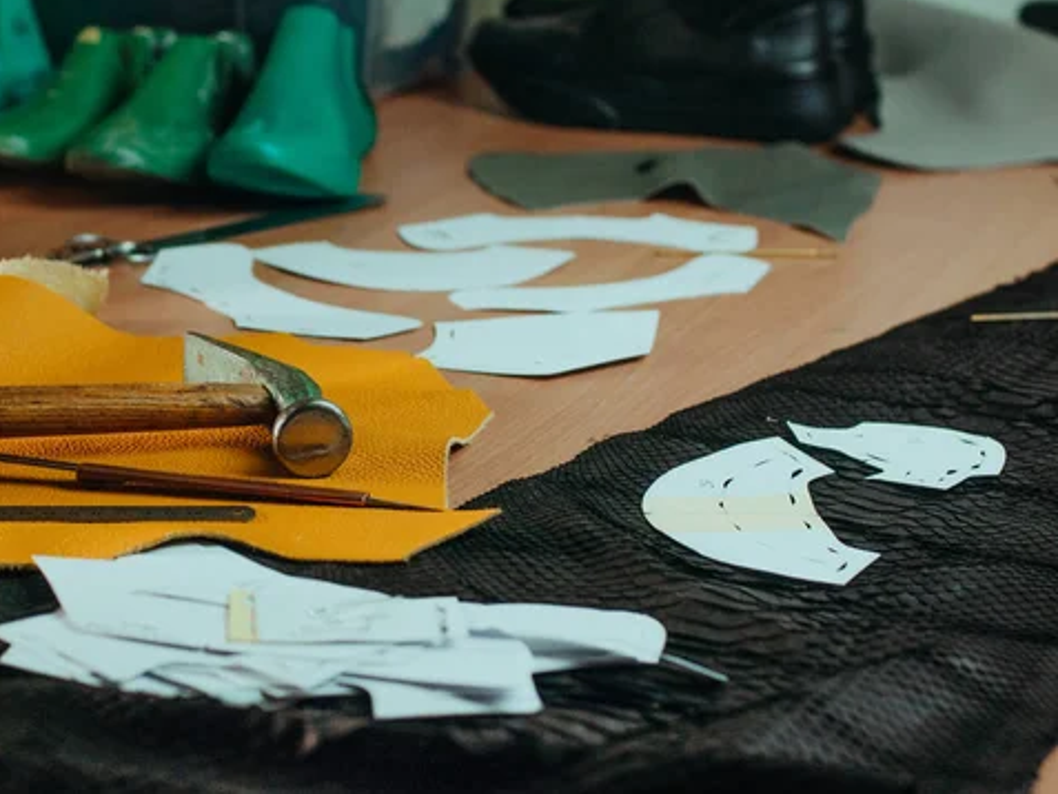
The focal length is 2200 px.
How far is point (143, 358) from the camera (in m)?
1.115
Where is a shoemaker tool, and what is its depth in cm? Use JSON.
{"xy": [182, 484], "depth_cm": 98.0}
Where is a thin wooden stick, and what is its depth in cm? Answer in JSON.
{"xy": [761, 253], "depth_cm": 136.2}
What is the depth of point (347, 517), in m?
0.968
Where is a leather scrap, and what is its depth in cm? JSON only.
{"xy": [693, 171], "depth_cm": 152.4}
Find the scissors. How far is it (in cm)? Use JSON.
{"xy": [211, 233], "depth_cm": 139.0}
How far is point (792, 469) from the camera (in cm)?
102.7
